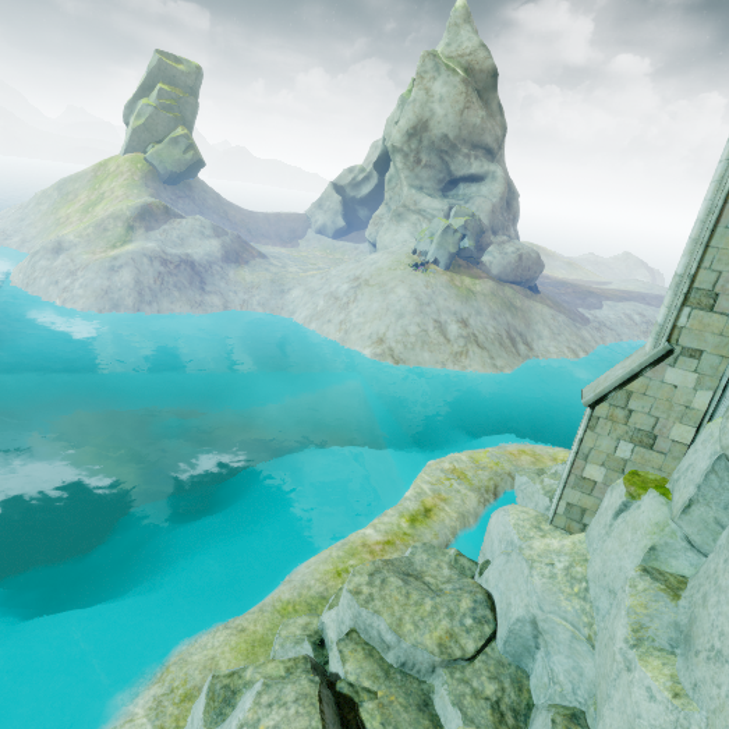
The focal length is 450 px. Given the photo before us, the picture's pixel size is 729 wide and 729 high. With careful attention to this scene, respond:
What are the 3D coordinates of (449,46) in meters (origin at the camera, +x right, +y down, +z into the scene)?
(9.28, -35.04, 48.11)

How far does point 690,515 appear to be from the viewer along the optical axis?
7.51m

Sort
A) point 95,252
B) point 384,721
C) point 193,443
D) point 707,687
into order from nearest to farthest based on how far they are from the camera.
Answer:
point 707,687, point 384,721, point 193,443, point 95,252

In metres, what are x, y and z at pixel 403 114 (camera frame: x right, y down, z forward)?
(4.28, -27.92, 48.88)

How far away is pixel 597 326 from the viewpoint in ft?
172

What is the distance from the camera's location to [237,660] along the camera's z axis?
12.6 m

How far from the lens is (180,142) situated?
58.7m

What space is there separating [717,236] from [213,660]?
1578 cm

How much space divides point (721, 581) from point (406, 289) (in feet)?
115

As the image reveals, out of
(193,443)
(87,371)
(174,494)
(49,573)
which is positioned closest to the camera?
(49,573)

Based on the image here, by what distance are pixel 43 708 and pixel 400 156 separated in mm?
51462

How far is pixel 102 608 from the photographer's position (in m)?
14.2

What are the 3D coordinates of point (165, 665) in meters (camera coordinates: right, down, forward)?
(-5.59, 8.38, 12.59)

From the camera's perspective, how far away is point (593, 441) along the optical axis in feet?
36.0

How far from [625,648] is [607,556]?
2594 millimetres

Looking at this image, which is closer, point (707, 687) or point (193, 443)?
point (707, 687)

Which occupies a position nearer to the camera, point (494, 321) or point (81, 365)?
point (81, 365)

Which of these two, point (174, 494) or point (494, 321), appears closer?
point (174, 494)

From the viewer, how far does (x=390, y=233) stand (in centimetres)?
4763

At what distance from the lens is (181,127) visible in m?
59.9

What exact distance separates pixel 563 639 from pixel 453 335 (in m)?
30.6

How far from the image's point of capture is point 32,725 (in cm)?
1109

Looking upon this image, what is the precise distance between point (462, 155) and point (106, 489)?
153 feet
